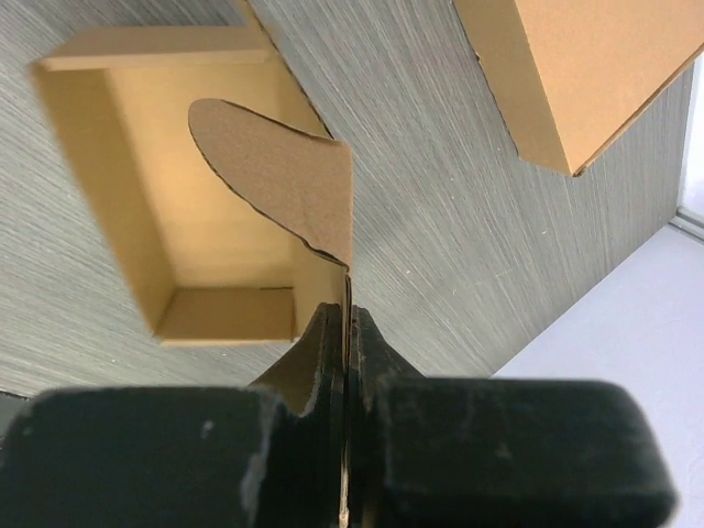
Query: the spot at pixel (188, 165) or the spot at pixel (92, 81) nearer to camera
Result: The spot at pixel (92, 81).
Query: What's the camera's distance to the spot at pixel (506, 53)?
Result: Roughly 0.313 m.
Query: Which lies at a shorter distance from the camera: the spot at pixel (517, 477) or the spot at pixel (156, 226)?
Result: The spot at pixel (517, 477).
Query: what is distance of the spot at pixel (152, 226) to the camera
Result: Roughly 0.287 m.
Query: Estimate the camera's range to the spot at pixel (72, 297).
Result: Roughly 0.301 m.
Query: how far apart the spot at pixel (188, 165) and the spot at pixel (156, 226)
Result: Roughly 0.050 m.
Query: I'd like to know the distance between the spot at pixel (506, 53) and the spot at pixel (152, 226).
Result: Roughly 0.279 m.
